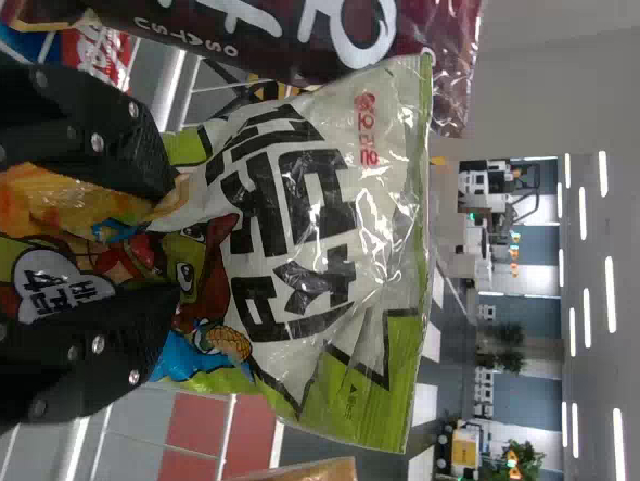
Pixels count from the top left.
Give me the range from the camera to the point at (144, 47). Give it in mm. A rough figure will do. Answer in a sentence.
The camera is 279 millimetres from the point at (144, 47).
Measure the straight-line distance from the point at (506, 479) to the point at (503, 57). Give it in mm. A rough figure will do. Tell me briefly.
Roughly 6655 millimetres.
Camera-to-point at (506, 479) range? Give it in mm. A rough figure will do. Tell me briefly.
Approximately 6257 millimetres.
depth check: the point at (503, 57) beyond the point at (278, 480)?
yes
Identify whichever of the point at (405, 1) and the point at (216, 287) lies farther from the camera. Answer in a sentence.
The point at (405, 1) is farther.
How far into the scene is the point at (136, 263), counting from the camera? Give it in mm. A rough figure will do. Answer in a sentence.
The point at (136, 263) sits about 145 millimetres away.
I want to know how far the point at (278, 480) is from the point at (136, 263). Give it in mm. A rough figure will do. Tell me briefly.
Estimated: 90 millimetres.
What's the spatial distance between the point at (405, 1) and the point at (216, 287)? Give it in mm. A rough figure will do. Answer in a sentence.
My estimate is 174 millimetres.
